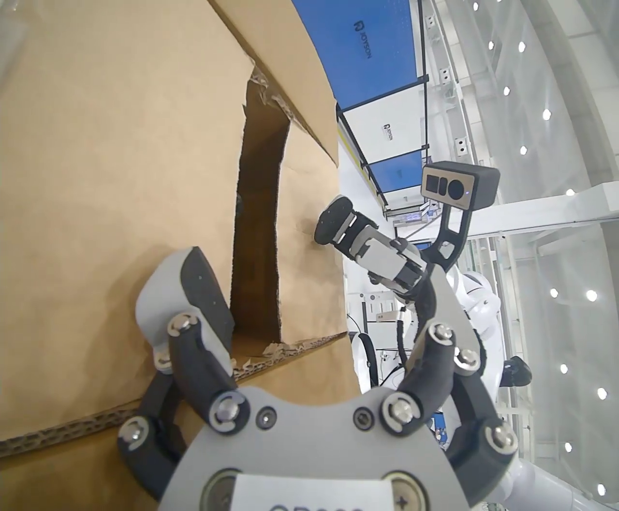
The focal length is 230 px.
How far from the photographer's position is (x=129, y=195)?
94 millimetres

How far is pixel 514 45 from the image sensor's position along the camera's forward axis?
408.5cm

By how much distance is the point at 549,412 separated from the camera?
4338 mm

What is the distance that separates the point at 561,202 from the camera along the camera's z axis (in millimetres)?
4130

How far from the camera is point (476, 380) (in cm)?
7.4

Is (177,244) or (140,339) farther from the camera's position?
(177,244)

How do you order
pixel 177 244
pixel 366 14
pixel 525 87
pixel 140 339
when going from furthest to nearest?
pixel 525 87 > pixel 366 14 > pixel 177 244 > pixel 140 339

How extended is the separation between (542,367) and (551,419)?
1121mm

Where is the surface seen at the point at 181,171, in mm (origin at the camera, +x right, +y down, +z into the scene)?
(-69, -44, 117)

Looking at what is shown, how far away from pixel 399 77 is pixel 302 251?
3082 mm

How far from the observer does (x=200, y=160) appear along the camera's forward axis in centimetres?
12.8

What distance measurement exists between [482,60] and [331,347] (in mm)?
7164

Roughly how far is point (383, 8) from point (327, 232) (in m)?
2.575

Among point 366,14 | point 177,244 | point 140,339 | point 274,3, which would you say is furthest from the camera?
point 366,14

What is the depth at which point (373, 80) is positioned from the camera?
8.103 ft

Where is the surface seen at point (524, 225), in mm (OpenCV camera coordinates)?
(4221, -615, 4470)

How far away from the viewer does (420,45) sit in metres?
2.086

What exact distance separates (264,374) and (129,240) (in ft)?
0.359

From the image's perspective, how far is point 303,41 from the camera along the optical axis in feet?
0.853

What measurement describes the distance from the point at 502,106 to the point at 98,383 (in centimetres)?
725.1

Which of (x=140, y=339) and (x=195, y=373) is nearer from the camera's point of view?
(x=195, y=373)

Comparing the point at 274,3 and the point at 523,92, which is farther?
the point at 523,92

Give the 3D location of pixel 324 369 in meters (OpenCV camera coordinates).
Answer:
(0.008, 0.107, 0.216)
